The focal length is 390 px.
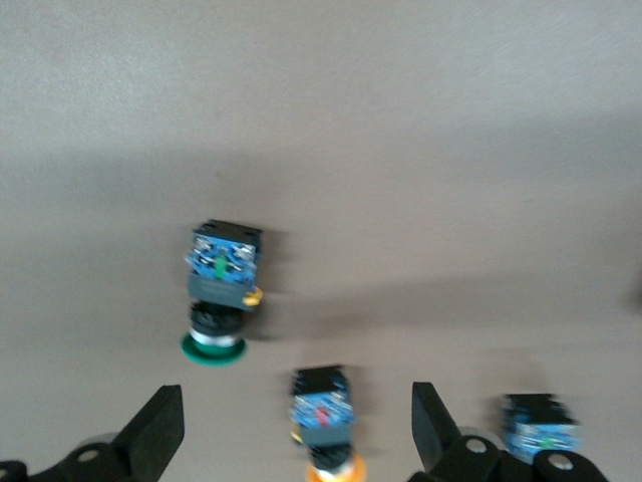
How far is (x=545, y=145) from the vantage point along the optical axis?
0.681 feet

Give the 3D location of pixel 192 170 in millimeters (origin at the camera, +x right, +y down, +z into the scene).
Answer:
(-74, -42, 219)

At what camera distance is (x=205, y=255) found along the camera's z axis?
20.6 centimetres

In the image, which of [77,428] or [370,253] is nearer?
[370,253]

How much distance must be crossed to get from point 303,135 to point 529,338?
18.9 cm

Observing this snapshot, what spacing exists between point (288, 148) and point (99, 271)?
0.465ft

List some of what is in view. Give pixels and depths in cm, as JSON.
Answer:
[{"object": "green-capped button", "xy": [222, 291], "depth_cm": 21.0}, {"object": "yellow-capped button", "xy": [323, 416], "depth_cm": 23.7}]

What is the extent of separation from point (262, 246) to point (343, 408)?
11.1 centimetres

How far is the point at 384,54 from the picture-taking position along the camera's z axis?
196 millimetres

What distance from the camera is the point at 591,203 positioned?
0.711 feet

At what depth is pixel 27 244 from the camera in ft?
0.774

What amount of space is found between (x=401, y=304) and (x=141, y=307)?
0.542 ft

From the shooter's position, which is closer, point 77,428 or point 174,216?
point 174,216

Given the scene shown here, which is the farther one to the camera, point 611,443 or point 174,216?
point 611,443

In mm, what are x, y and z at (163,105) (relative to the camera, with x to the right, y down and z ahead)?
(-86, -75, 207)

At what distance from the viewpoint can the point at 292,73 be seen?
0.200m

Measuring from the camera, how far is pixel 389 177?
216 mm

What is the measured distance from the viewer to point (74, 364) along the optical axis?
26.3 cm
